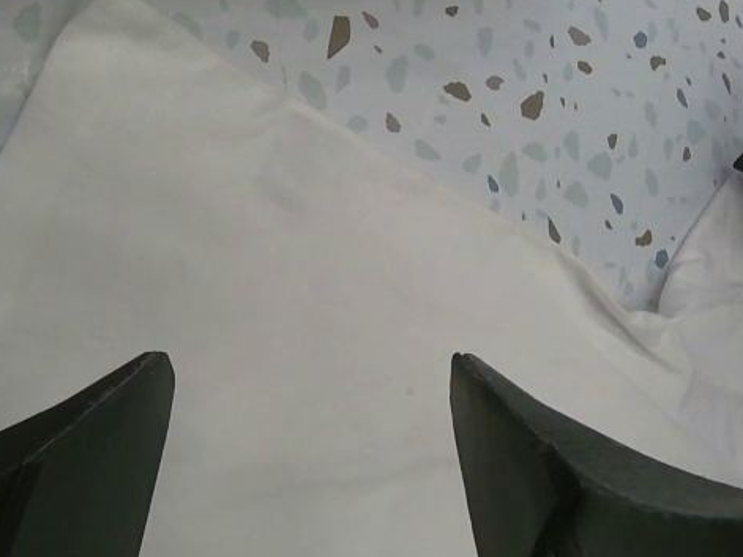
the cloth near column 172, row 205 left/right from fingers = 6 centimetres to the left
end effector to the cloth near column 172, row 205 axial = 12 centimetres
